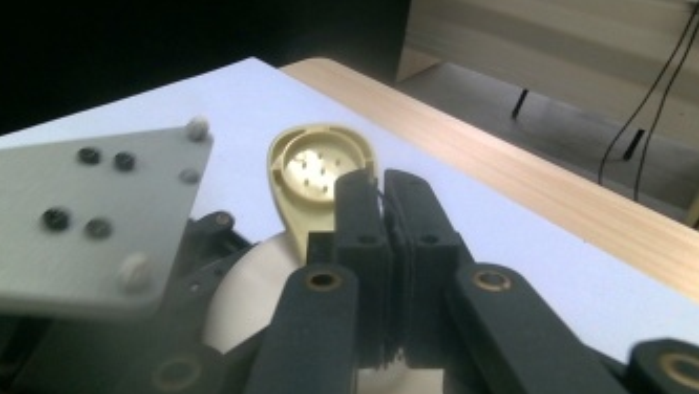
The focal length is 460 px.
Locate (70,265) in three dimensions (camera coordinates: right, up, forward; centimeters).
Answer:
(-4.6, -1.1, 7.4)

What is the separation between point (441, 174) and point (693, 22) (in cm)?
109.2

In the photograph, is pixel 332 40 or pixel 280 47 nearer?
pixel 280 47

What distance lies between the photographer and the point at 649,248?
0.34 meters

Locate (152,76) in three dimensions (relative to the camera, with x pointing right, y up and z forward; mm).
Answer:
(-333, 204, 751)

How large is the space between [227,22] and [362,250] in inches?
33.45

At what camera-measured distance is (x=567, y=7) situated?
123.6 cm

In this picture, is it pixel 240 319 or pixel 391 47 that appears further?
pixel 391 47

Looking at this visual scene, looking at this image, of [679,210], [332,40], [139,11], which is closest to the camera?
[139,11]

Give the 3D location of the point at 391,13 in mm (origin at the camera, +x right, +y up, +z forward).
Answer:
(116, 509, 1247)

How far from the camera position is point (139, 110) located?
0.43 metres

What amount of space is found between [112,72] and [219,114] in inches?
15.15

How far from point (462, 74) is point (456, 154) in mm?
1754

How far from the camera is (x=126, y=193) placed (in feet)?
0.30

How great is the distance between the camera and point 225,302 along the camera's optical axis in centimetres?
10.7

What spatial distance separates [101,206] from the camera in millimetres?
86

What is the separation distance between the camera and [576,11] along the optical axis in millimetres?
1227

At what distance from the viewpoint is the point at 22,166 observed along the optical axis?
0.09 m

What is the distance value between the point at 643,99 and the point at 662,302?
1169 mm

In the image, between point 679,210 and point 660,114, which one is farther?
point 679,210

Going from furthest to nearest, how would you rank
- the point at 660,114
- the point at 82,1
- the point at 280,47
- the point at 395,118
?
the point at 660,114, the point at 280,47, the point at 82,1, the point at 395,118

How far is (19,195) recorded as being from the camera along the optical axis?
8.1 centimetres

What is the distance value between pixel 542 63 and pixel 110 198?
1470mm
